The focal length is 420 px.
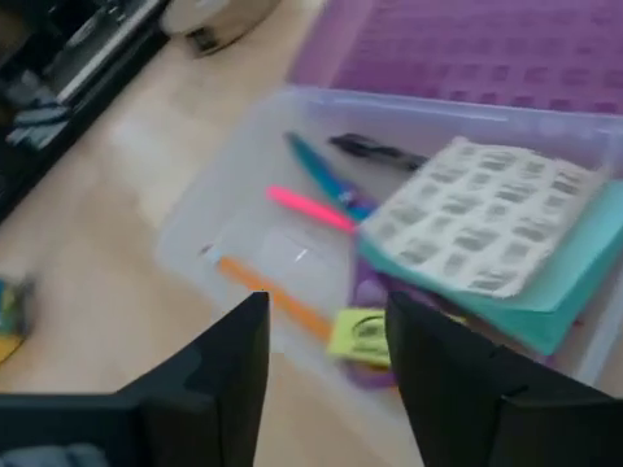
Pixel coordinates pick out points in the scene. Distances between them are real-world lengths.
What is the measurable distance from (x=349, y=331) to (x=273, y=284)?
72mm

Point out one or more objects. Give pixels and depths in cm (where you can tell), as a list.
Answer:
- black pen (375, 151): 23.3 cm
- pink pencil (310, 209): 23.4 cm
- teal-edged packet (505, 240): 15.2 cm
- tiny yellow block (361, 336): 16.1 cm
- orange pencil (273, 292)

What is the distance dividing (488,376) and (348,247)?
15.4 centimetres

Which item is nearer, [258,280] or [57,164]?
[258,280]

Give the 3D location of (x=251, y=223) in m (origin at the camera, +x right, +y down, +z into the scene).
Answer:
(-0.038, -0.006, 0.261)

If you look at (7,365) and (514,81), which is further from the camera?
(7,365)

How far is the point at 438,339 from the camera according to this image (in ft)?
0.256

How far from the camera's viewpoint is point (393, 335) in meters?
0.099

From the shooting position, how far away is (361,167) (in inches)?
9.48

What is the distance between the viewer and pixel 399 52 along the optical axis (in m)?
0.272

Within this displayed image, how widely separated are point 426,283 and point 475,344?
0.080 meters

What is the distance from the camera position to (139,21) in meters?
0.530

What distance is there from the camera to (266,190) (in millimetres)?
267

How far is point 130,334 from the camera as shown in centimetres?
26.3

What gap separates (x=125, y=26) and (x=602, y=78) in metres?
0.591

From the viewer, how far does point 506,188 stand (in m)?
0.166

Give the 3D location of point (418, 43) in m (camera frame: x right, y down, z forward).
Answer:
(0.067, -0.119, 0.268)

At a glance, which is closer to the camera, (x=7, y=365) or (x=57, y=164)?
(x=7, y=365)
